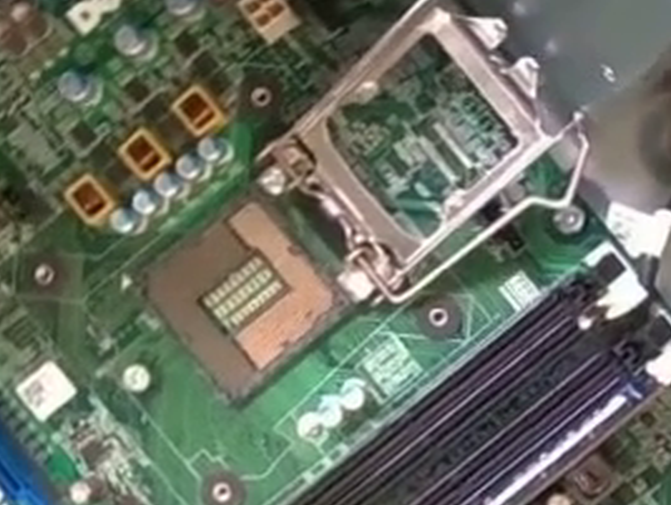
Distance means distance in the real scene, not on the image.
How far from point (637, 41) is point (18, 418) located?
192 millimetres

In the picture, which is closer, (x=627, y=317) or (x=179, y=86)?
(x=627, y=317)

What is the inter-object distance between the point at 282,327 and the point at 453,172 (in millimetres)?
61

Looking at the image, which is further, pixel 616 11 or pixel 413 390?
pixel 413 390

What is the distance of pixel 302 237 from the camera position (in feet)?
0.874

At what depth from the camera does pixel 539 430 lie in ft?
0.828

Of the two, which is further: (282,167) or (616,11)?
(282,167)

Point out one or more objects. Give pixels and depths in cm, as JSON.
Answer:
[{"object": "green motherboard", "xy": [23, 337], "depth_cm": 27.5}, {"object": "open metal-framed processor socket", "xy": [425, 162], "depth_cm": 26.4}]

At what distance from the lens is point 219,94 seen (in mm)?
270

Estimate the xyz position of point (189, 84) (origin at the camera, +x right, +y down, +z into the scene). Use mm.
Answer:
(-38, -44, 272)

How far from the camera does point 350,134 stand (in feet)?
0.875

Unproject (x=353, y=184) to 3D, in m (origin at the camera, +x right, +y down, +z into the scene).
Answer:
(0.005, -0.017, 0.259)

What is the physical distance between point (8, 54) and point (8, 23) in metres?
0.011

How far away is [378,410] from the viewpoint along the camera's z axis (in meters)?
0.264

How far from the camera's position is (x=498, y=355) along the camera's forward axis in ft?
0.834

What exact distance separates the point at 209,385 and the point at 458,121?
3.79 inches

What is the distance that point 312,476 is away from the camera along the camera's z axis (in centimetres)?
26.5

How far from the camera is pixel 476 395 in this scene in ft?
0.836
